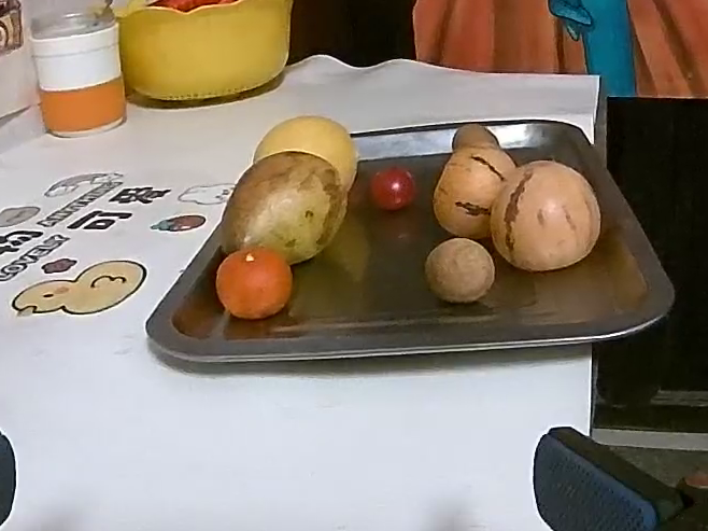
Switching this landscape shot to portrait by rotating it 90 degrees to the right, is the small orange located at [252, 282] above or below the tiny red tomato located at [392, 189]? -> above
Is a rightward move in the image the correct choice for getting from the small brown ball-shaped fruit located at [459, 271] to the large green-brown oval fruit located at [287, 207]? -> no
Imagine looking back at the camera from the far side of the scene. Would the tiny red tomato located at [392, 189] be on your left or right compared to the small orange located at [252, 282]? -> left
